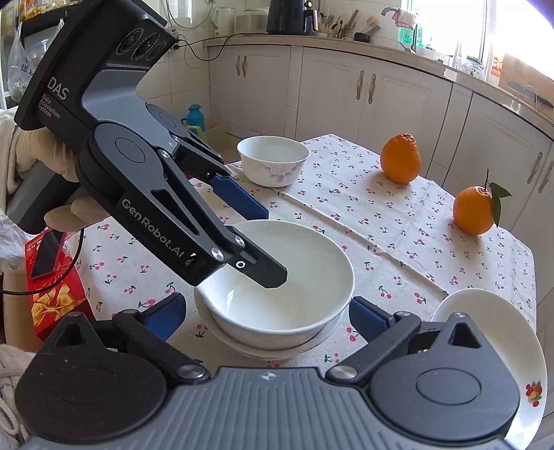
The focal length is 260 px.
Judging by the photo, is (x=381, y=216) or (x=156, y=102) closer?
(x=381, y=216)

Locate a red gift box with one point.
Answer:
(52, 294)

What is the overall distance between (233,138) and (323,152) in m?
1.447

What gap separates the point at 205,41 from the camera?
4.588 feet

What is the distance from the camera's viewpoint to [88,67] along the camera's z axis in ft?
0.245

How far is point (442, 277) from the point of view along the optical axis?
0.896 feet

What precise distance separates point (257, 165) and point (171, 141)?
0.676ft

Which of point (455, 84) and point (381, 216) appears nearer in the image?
point (381, 216)

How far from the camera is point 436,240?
0.326 metres

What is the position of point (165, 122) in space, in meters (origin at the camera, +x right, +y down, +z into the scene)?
(-0.076, -0.084, 0.164)

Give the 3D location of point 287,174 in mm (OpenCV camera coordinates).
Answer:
(26, -89, 355)

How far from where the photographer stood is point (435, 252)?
0.306 meters

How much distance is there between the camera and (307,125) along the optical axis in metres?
1.296

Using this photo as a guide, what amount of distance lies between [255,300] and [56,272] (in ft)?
1.614

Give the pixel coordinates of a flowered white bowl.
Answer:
(273,159)

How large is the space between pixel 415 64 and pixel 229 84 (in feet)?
4.110

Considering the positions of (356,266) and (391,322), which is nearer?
(391,322)

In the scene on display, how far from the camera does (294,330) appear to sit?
0.401 feet

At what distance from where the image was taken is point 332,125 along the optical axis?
118.8cm
